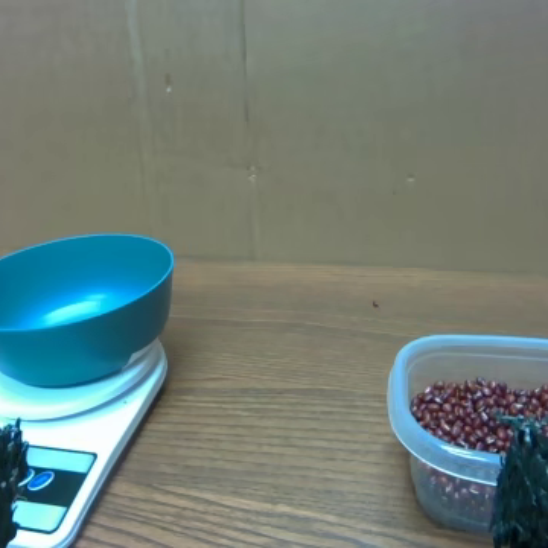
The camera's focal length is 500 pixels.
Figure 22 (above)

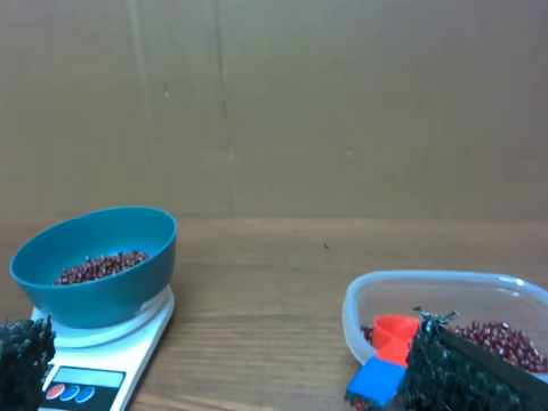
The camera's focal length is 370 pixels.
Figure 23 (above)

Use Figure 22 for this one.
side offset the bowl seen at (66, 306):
left 18.7 cm
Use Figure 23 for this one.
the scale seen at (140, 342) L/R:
left
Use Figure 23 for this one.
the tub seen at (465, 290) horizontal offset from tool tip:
right 20.0 cm
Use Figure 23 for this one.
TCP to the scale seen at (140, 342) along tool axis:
19.5 cm
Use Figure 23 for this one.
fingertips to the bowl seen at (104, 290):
25.5 cm
